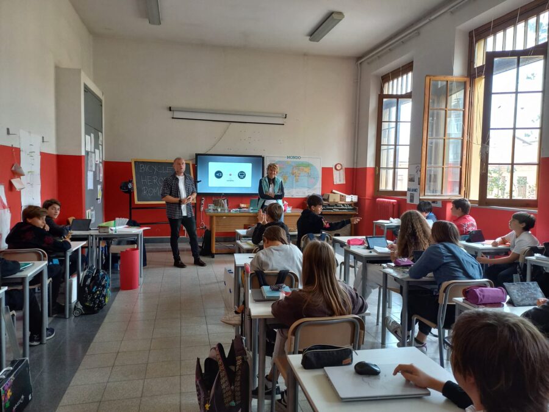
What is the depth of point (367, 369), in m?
1.315
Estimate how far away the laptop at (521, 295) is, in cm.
222.5
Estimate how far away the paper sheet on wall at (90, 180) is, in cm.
621.5
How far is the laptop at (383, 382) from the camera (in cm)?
125.1
